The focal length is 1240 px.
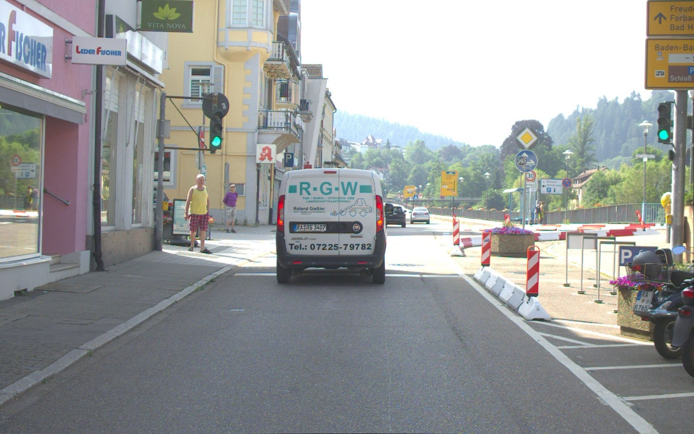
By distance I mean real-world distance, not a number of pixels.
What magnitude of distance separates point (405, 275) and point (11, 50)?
9.10 metres

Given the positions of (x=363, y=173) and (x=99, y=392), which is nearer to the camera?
(x=99, y=392)

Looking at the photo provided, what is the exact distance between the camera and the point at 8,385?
9376 millimetres

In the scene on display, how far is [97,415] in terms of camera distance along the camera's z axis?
8340mm

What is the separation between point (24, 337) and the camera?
1188 cm

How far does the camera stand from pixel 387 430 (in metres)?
7.87

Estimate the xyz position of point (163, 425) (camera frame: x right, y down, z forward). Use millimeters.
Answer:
(-1171, 1363, 7992)

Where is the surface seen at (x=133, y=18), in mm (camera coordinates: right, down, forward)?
(-3893, -3561, 22865)

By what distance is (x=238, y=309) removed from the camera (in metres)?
15.8

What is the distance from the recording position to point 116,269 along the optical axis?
2081cm

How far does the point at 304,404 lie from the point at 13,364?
3024 millimetres

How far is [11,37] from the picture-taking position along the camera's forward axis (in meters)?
14.7

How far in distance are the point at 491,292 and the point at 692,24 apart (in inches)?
417

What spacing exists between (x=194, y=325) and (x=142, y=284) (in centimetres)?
456

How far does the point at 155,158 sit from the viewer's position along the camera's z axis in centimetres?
2631

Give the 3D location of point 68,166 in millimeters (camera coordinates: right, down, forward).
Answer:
(-4365, -729, 19557)

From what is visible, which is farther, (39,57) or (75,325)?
(39,57)

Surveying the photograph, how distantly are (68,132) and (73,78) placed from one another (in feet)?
4.36

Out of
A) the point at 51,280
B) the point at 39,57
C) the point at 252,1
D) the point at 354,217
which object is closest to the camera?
the point at 39,57

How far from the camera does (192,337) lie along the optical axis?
12.7 m

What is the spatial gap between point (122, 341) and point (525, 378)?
14.0ft

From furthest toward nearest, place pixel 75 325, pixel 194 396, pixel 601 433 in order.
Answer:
pixel 75 325
pixel 194 396
pixel 601 433
